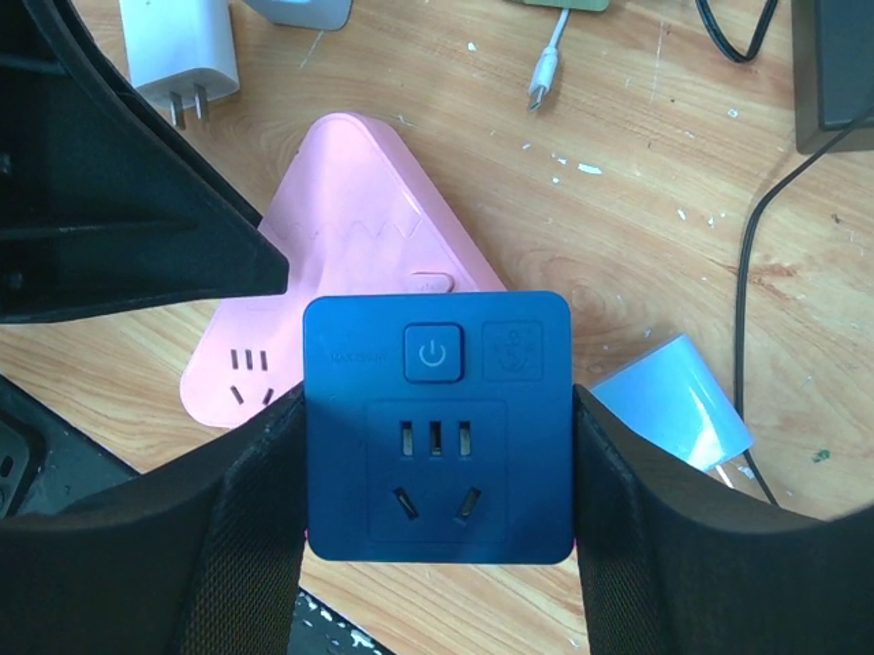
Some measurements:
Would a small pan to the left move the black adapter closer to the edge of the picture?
yes
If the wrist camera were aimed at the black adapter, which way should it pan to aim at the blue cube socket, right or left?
left
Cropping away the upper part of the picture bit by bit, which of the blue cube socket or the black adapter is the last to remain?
the blue cube socket
